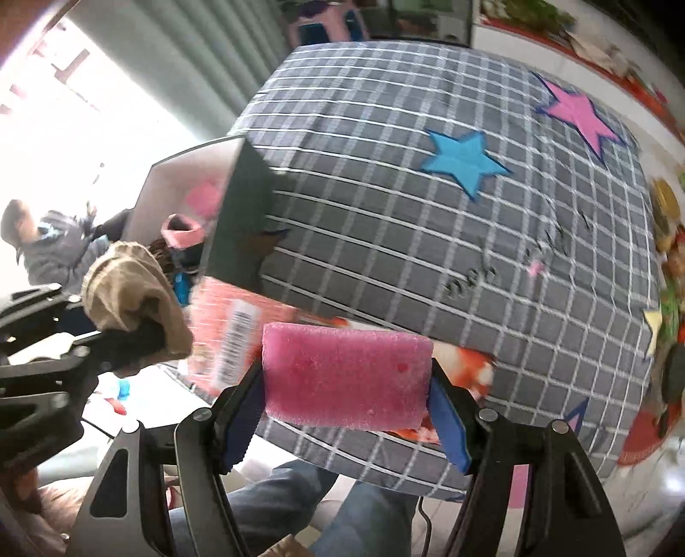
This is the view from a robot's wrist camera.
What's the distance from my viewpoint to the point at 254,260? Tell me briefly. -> It's roughly 32.3 cm from the lens.
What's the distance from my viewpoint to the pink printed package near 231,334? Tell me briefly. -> It's roughly 15.4 cm from the lens.
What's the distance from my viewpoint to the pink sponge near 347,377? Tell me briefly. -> It's roughly 10.0 cm from the lens.
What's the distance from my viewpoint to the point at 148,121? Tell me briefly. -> It's roughly 136.4 cm from the lens.
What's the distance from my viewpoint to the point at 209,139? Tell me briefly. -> It's roughly 80.7 cm from the lens.
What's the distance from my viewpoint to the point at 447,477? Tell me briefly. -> It's roughly 22.5 cm from the lens.
